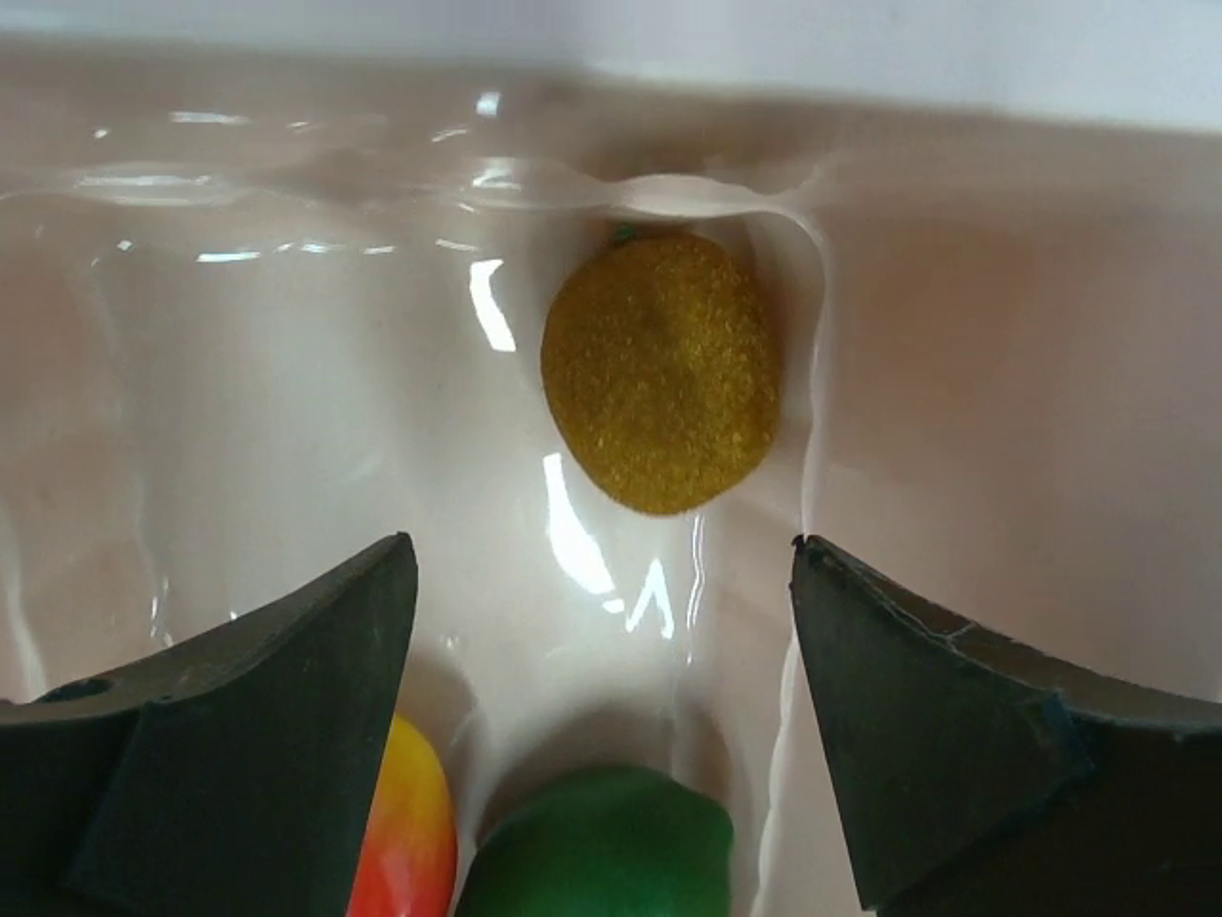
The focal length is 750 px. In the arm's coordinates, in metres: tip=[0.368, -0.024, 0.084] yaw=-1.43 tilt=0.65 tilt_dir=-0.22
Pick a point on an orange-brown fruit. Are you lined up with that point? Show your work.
Orange-brown fruit: pixel (663, 369)
Going straight down, the gripper lands at: (539, 449)
Offset right in the picture ≈ 0.020 m
Offset up in the picture ≈ 0.030 m
Picture right, in the arm's axes = (cos(yaw), sin(yaw)) = (cos(-1.43), sin(-1.43)) = (0.140, -0.990)
Picture up, in the arm's axes = (-sin(yaw), cos(yaw)) = (0.990, 0.140)
Move = offset right * picture right + offset up * picture up = 0.020 * (0.140, -0.990) + 0.030 * (0.990, 0.140) = (0.033, -0.016) m
New position = tip + move = (0.368, -0.024) + (0.033, -0.016) = (0.401, -0.040) m
Length of the move = sqrt(0.033^2 + (-0.016)^2) = 0.037 m
Lined up (within 0.02 m)? 0.037 >= 0.02, so no
